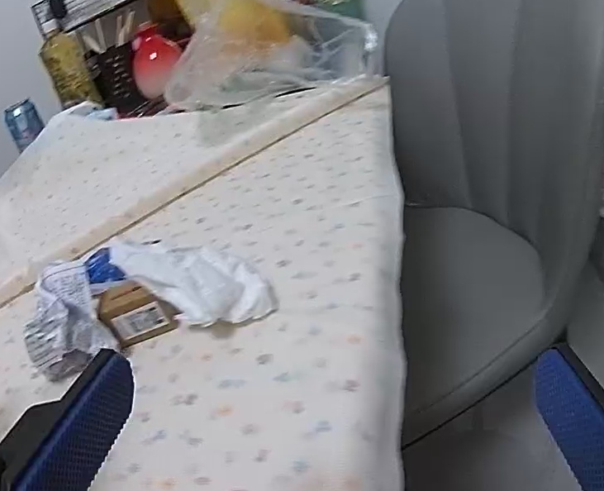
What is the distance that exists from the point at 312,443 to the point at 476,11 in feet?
2.342

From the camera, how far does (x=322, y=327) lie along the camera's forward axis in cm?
28.6

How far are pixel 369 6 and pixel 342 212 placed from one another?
779mm

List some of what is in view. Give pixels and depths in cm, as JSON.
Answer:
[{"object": "grey chair", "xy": [497, 150], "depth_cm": 75.1}]

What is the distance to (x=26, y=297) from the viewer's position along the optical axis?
41.5cm

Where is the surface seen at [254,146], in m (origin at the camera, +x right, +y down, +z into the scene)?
(-0.050, -0.104, 0.529)

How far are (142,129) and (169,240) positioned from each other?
28.9cm

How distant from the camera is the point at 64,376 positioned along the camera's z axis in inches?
12.24

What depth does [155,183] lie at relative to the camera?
0.541m

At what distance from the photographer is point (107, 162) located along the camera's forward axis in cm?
63.1

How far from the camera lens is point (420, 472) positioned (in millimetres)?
925

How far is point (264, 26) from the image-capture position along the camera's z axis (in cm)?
59.0

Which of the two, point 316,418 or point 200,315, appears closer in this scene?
point 316,418

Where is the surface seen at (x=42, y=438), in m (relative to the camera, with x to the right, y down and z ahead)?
(-0.046, 0.035, 0.077)

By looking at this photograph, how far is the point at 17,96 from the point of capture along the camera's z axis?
1194 millimetres

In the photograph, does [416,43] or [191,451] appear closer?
[191,451]

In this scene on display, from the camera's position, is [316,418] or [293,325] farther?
[293,325]

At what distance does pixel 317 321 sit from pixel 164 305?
9.7 centimetres
